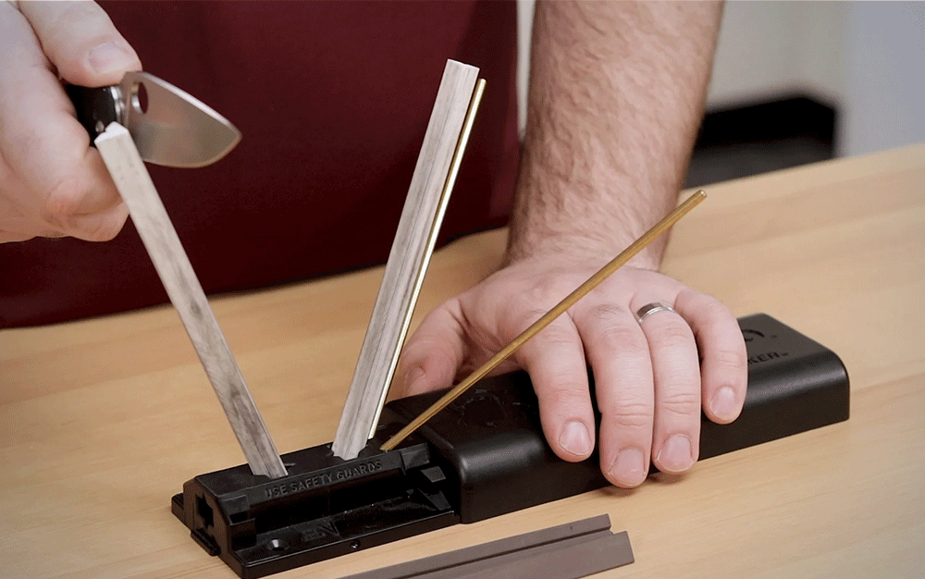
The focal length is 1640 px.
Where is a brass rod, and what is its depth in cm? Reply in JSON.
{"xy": [433, 237], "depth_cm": 66.5}
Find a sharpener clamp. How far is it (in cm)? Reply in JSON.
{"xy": [474, 462], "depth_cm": 66.7}
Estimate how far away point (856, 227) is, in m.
0.95
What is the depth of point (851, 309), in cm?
84.1
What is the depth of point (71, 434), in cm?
75.0
